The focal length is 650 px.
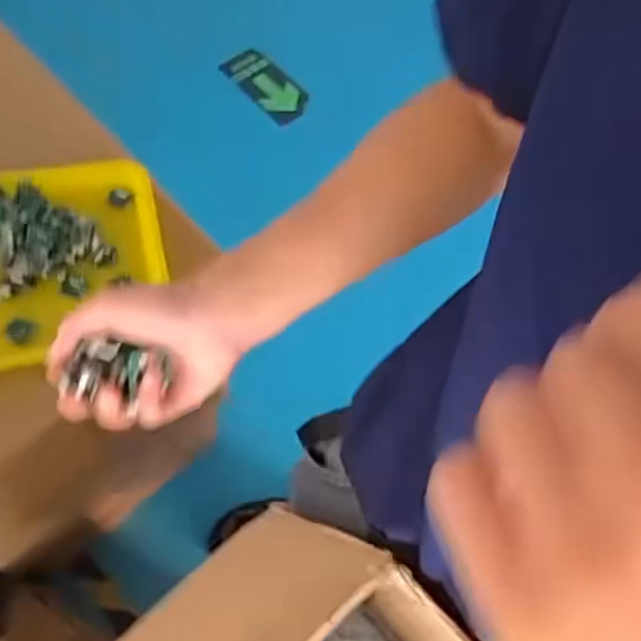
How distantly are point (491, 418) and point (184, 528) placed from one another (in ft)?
4.005

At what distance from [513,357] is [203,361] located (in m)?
0.217

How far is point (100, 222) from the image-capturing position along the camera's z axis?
74.8cm

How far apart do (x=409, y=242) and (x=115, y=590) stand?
1079 mm

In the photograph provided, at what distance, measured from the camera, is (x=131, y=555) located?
4.126 ft

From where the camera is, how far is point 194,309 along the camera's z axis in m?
0.415

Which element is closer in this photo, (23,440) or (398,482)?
(398,482)

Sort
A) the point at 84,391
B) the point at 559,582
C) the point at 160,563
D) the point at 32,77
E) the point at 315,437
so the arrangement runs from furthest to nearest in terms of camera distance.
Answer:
the point at 160,563
the point at 32,77
the point at 315,437
the point at 84,391
the point at 559,582

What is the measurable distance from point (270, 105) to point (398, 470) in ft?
5.127

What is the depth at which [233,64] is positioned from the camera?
5.927 ft

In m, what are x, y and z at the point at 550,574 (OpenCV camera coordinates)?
(0.043, 0.047, 0.127)

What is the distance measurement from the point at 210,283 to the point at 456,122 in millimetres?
196

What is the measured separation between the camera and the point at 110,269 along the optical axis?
0.737 m

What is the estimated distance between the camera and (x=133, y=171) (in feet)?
2.608

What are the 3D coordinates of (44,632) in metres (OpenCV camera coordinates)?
(-0.390, 0.439, 0.906)

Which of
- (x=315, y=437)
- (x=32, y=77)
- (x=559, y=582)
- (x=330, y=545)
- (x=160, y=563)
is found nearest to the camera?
(x=559, y=582)

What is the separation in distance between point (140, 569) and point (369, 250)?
3.445ft

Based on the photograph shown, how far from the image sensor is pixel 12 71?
0.769m

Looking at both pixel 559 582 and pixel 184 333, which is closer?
pixel 559 582

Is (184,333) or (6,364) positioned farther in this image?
(6,364)

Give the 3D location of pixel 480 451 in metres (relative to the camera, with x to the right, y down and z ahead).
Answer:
(0.038, 0.032, 0.161)

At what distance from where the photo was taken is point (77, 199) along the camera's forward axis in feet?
2.447

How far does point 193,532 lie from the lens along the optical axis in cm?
128.1
